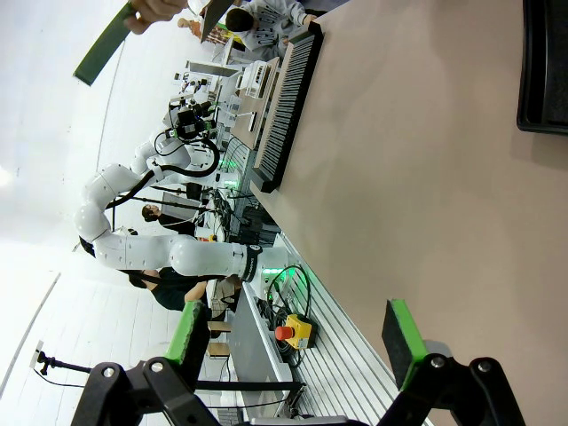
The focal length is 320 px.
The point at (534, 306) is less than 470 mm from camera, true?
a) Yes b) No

a) Yes

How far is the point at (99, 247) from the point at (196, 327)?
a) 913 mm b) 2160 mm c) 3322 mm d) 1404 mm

a) 913 mm

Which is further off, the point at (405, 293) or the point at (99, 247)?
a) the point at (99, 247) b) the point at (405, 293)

a) the point at (99, 247)

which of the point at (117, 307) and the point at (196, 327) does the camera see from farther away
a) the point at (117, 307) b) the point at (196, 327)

a) the point at (117, 307)

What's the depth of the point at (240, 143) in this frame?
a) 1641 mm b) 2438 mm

b) 2438 mm

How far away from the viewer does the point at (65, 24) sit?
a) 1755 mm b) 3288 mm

b) 3288 mm

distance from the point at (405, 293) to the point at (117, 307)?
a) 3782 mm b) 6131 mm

a) 3782 mm

